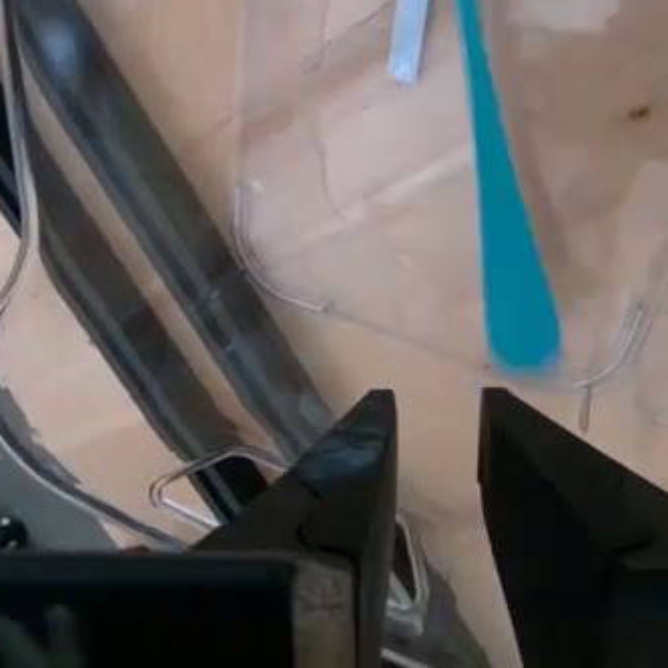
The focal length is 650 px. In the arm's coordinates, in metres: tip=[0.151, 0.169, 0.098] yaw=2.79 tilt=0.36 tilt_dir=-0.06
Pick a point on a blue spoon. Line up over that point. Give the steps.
Blue spoon: pixel (516, 287)
Spot straight below the gripper: (522, 228)
Offset right in the picture: about 0.000 m
Offset up in the picture: about -0.020 m
Picture right, in the arm's axes = (cos(yaw), sin(yaw)) = (cos(2.79), sin(2.79)) = (-0.939, 0.344)
Picture up, in the arm's axes = (-sin(yaw), cos(yaw)) = (-0.344, -0.939)
Move = offset right * picture right + offset up * picture up = 0.000 * (-0.939, 0.344) + (-0.020) * (-0.344, -0.939) = (0.007, 0.019) m
New position = tip + move = (0.151, 0.169) + (0.007, 0.019) = (0.158, 0.188) m
Length of the move = sqrt(0.007^2 + 0.019^2) = 0.02025 m
Already lined up (within 0.02 m)? 0.02025 >= 0.02, so no
